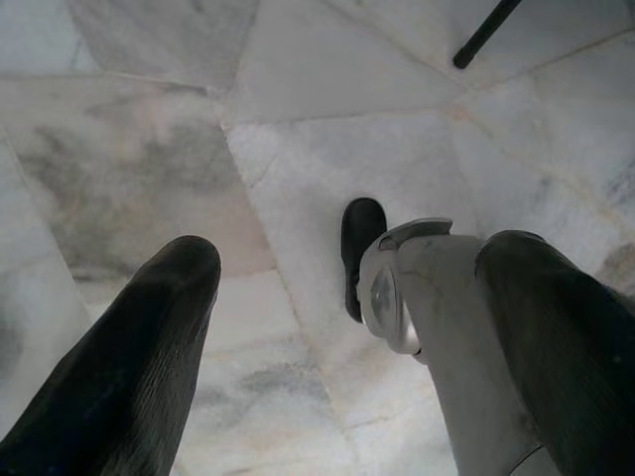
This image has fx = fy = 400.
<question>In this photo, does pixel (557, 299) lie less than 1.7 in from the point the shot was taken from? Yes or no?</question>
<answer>No</answer>
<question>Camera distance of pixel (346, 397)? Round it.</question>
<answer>24 in.</answer>
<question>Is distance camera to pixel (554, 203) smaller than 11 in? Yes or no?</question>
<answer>No</answer>
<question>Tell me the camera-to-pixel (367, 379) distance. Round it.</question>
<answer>Maybe 24 in.</answer>
